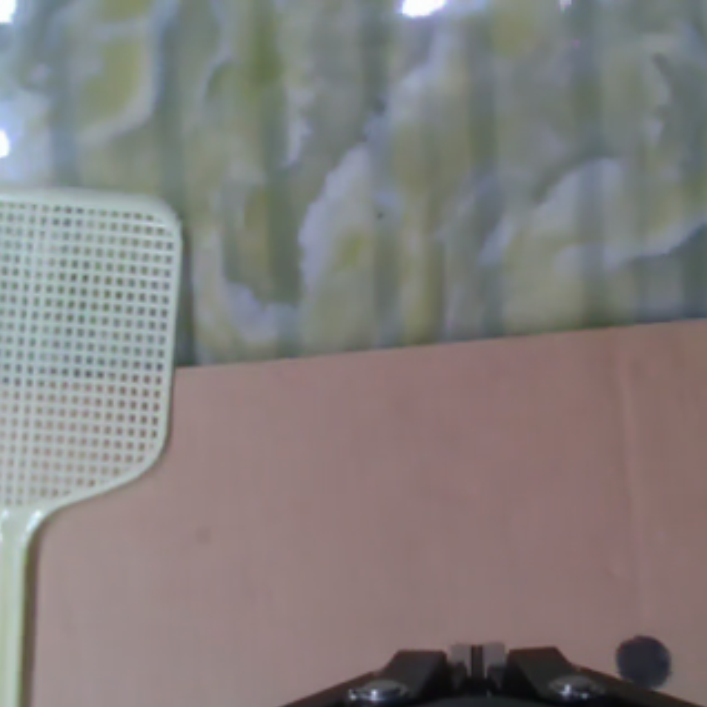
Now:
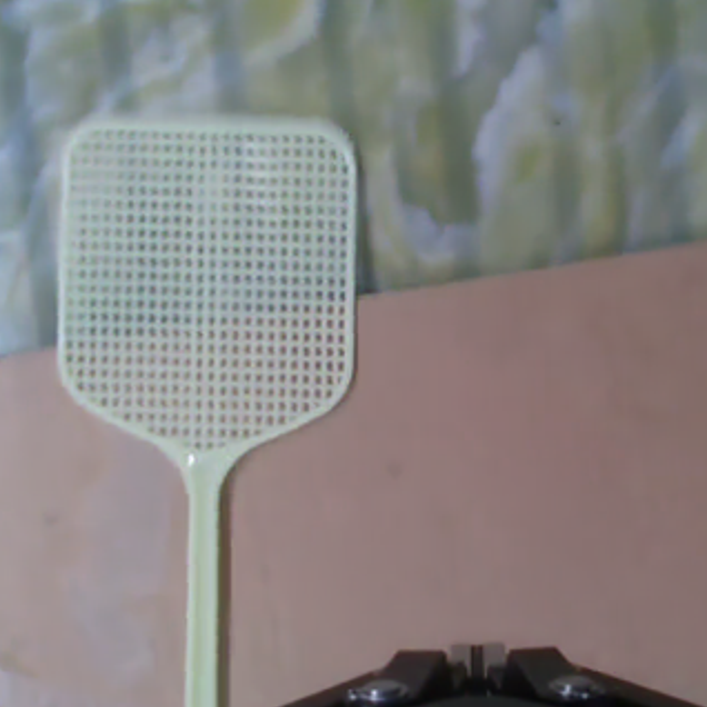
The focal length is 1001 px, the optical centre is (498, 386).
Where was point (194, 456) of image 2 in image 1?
[6, 512]
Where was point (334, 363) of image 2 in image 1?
[147, 430]
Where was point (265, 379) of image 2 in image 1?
[78, 441]
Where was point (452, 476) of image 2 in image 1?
[259, 547]
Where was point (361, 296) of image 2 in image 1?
[180, 368]
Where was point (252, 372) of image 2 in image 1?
[65, 434]
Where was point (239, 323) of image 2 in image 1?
[56, 386]
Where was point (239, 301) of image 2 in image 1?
[57, 365]
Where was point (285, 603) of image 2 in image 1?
[88, 661]
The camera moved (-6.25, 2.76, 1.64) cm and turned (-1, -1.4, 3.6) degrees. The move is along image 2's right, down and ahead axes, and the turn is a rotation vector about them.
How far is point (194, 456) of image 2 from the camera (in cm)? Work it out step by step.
In image 1: (6, 512)
Lens distortion: small
Without the rotation = (6, 512) rotated by (1, 1.4, -3.6) degrees = (45, 522)
Disparity in x = 45 − 194 = -149 px
Pixels from centre = 45 − 498 = -453 px
Depth = (focal length × move right − pixels from centre × move ahead) ÷ disparity = (1001 × (-6.25) − (-453) × 1.64) ÷ (-149) = (-6256.25 − (-742.92)) ÷ (-149) = -5513.33 ÷ (-149) = 37.0 cm
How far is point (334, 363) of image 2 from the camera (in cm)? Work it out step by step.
In image 1: (147, 430)
Lens distortion: small
Without the rotation = (147, 430) rotated by (1, 1.4, -3.6) degrees = (177, 433)
Disparity in x = 177 − 334 = -157 px
Pixels from centre = 177 − 498 = -321 px
Depth = (focal length × move right − pixels from centre × move ahead) ÷ disparity = (1001 × (-6.25) − (-321) × 1.64) ÷ (-157) = (-6256.25 − (-526.44)) ÷ (-157) = -5729.81 ÷ (-157) = 36.5 cm
